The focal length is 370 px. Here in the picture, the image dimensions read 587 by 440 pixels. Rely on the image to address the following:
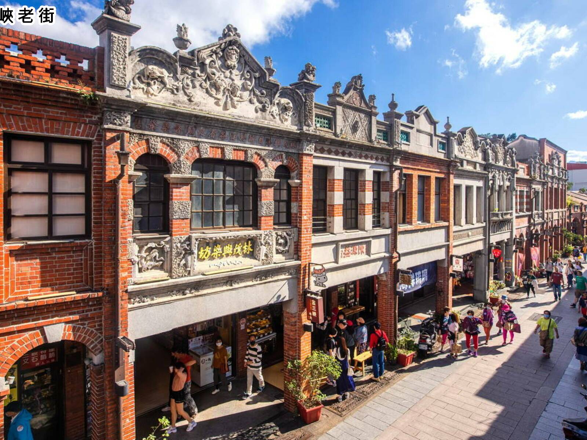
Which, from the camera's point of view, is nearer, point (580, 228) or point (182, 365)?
point (182, 365)

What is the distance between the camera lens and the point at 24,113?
6.56m

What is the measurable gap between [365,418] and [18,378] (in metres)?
8.36

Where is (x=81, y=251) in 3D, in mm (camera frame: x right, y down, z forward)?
(-4044, 598, 7246)

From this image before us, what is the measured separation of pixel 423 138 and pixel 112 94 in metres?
13.0

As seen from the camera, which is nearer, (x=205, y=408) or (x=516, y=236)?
(x=205, y=408)

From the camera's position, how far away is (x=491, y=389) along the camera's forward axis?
11.8 meters

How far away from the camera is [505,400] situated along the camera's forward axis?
1113cm

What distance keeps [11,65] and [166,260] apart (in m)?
4.45

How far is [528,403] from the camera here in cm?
1093

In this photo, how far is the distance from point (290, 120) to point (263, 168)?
1748mm

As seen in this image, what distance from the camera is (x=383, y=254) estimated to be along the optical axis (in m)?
13.9

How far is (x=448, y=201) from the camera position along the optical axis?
17700 mm

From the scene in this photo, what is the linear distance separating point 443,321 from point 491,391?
3.58 metres

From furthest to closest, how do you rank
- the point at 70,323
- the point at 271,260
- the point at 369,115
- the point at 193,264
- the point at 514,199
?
the point at 514,199 → the point at 369,115 → the point at 271,260 → the point at 193,264 → the point at 70,323

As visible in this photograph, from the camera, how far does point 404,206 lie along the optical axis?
15.8 m

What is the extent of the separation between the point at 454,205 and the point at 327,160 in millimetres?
10336

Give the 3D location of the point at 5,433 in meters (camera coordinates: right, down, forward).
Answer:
(-5.79, 4.29, 7.65)

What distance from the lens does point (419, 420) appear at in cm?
1013

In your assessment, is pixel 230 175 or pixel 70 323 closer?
pixel 70 323

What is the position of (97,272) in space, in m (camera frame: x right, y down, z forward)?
(-3.80, 1.01, 7.34)

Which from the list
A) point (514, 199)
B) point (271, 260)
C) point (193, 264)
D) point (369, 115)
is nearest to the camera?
point (193, 264)

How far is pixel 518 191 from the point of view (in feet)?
86.5
